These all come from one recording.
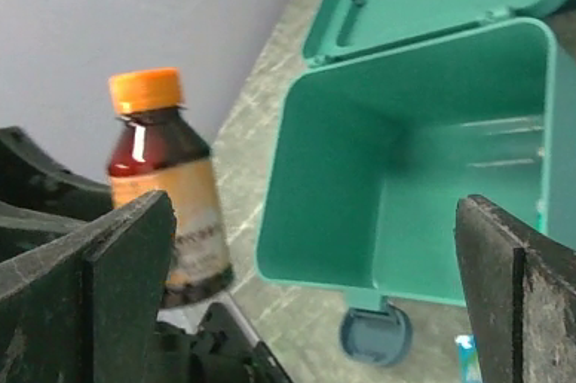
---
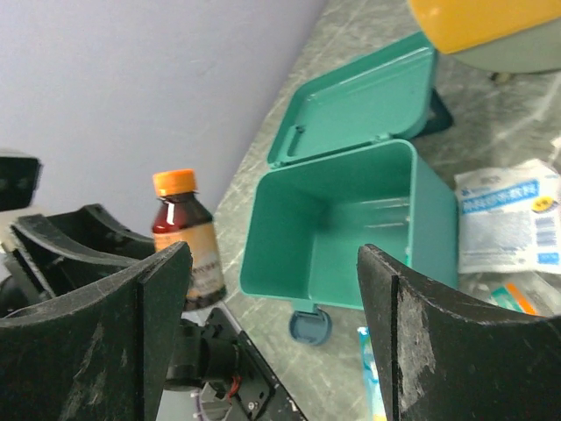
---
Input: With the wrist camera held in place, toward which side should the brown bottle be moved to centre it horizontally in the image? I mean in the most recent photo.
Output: right
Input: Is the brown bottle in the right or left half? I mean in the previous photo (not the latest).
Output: left
